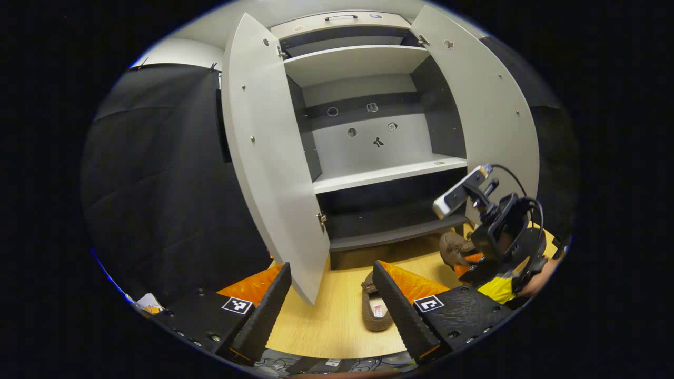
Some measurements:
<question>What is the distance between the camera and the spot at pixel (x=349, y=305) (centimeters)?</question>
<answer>37cm from the camera.</answer>
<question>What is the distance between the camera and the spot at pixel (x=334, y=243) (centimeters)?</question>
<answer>51cm from the camera.</answer>
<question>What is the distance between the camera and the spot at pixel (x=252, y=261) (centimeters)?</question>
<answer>88cm from the camera.</answer>
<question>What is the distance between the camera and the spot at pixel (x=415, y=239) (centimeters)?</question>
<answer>59cm from the camera.</answer>
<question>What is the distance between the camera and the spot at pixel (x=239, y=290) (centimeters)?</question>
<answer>8cm from the camera.</answer>
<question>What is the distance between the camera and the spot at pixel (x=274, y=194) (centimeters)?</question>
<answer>25cm from the camera.</answer>
